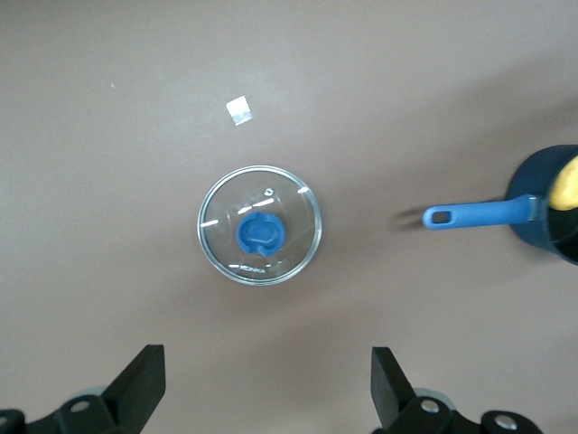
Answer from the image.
As far as I can tell, the small pale square located at x=238, y=110 is 463 mm from the camera.
As far as I can tell, the spot at pixel x=174, y=92 is 450 mm from the camera.
As far as I can tell, the spot at pixel x=165, y=104 is 452 mm from the camera.
